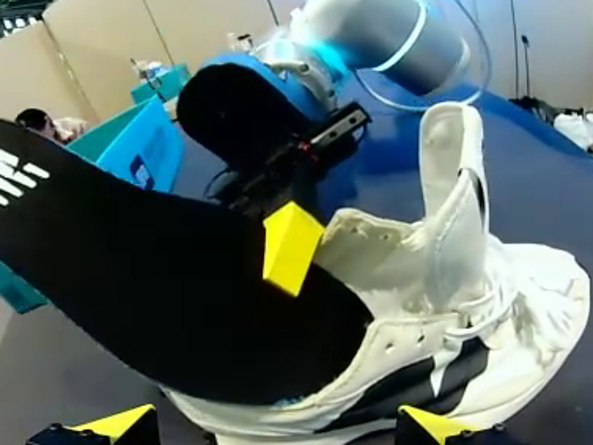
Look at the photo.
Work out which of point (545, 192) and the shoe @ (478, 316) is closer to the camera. shoe @ (478, 316)
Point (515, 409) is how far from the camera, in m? 0.146
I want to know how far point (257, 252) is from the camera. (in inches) 5.9
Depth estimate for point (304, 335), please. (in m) 0.147
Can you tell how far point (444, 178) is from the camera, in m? 0.134
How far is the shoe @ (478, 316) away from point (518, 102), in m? 2.494
